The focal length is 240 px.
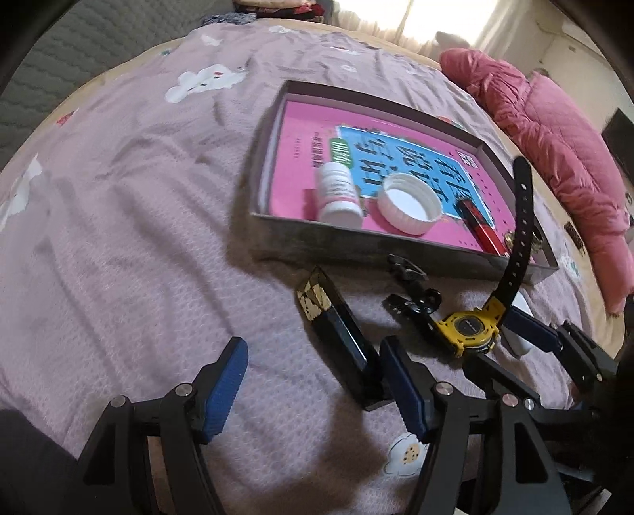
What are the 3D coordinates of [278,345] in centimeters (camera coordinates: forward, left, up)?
(12.3, 1.9, -3.6)

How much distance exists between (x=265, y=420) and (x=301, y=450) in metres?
0.025

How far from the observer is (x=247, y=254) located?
141mm

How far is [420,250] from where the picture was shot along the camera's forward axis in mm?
133

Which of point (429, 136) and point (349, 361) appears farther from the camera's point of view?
point (429, 136)

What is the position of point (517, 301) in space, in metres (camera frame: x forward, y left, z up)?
(0.162, -0.183, -0.022)

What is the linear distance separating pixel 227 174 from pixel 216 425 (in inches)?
6.50

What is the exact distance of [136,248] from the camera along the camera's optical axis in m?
0.125

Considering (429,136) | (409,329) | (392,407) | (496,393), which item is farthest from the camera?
(429,136)

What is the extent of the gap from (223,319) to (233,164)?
124 mm

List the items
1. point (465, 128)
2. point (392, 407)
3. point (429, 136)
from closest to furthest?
1. point (392, 407)
2. point (429, 136)
3. point (465, 128)

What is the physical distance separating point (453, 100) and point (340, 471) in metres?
0.758

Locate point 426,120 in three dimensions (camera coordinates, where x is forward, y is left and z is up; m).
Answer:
(0.253, -0.152, 0.212)

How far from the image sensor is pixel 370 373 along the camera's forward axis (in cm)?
11.3

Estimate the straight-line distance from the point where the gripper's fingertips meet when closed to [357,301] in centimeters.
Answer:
3.6

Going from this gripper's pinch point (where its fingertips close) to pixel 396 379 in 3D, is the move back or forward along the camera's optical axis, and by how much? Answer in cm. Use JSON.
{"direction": "back", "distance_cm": 3.9}

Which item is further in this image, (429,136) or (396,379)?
(429,136)

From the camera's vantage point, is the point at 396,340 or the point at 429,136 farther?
the point at 429,136

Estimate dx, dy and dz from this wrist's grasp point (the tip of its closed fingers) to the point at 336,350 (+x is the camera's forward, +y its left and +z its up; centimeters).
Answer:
(-0.9, -1.1, -0.3)

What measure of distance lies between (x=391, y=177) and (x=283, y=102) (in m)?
0.157

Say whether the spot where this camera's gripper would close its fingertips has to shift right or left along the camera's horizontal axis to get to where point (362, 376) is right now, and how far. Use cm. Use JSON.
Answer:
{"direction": "right", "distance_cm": 2.4}

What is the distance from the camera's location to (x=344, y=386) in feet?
0.395

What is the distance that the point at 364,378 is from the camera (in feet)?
0.369

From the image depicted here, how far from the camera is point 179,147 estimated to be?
17.6 centimetres

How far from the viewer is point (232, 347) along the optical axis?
0.335 feet

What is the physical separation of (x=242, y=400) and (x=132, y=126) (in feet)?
0.944

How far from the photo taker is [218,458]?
0.089m
